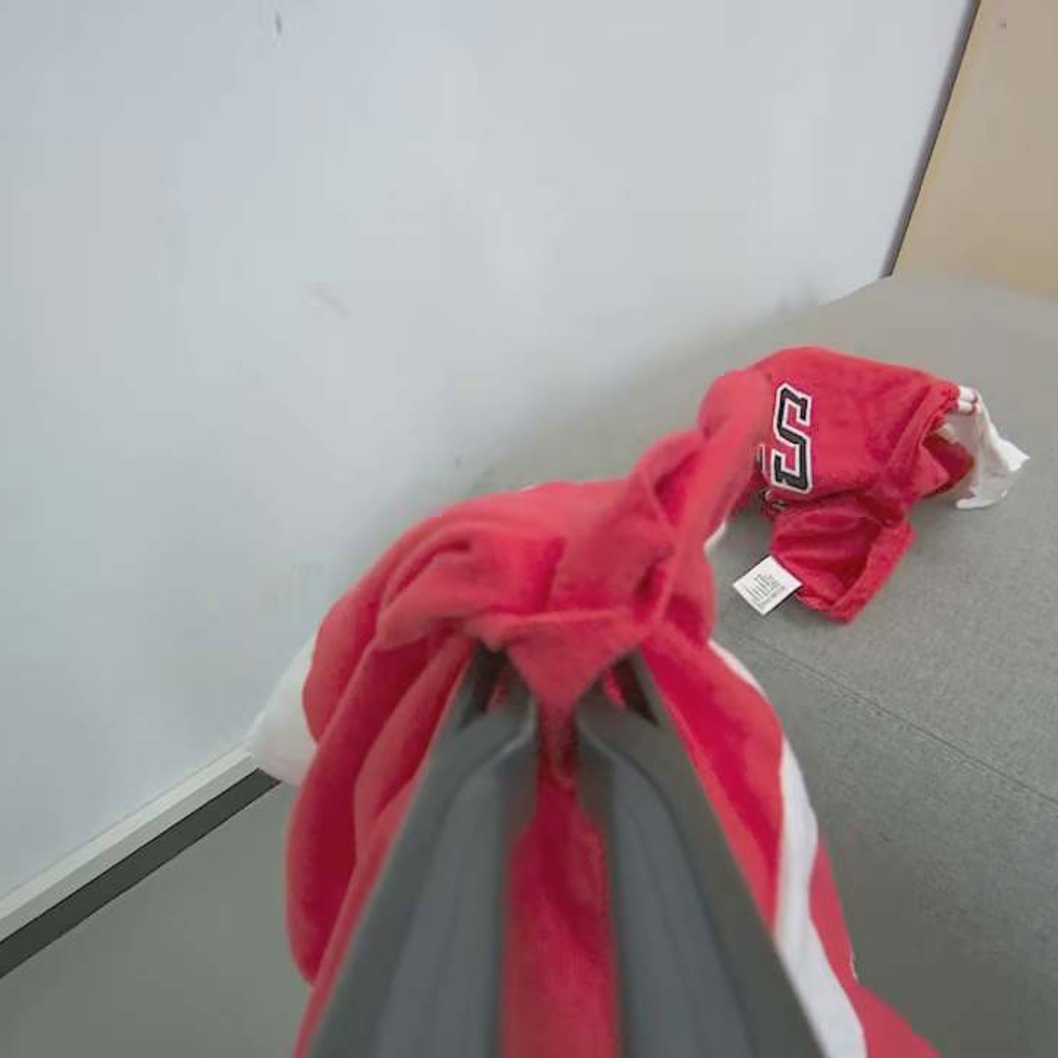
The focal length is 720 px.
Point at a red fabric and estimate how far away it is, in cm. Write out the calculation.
Pixel: (879, 460)
Edges: (859, 358), (868, 602)
Apparent size = √((868 - 859)² + (602 - 358)²) = 244 px
Actual size ≈ 14.7 cm
Depth = focal length · actual size / apparent size = 720 · 14.7 / 244 = 43.4 cm
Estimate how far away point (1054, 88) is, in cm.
112.2
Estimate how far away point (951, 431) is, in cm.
40.7
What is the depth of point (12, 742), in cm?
47.1
